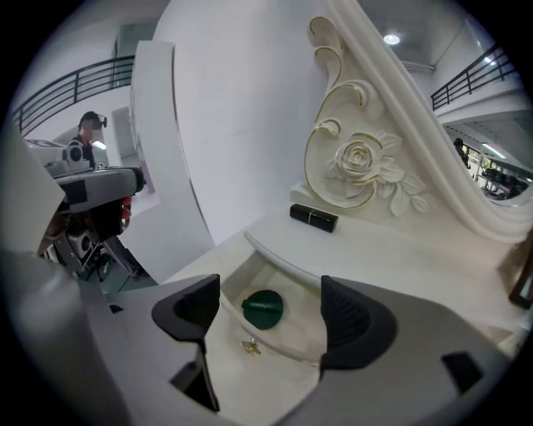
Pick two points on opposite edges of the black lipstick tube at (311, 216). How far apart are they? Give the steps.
Actual span ≈ 7.4 cm
Endpoints: (290, 210), (336, 225)
Span in the image = sqrt((336 - 290)^2 + (225 - 210)^2) = 48 px
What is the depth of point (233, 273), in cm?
15.0
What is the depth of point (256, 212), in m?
0.451
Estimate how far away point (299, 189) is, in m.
0.235
